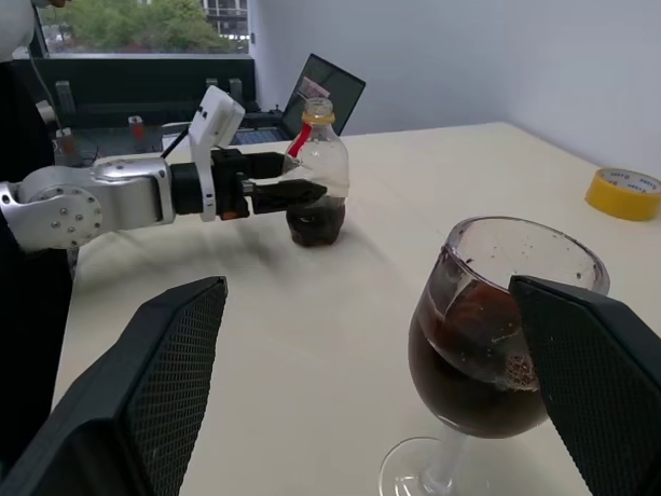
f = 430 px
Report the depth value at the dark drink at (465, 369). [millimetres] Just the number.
176
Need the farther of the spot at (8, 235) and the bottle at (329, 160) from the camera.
bottle at (329, 160)
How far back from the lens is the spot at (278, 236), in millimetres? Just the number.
484
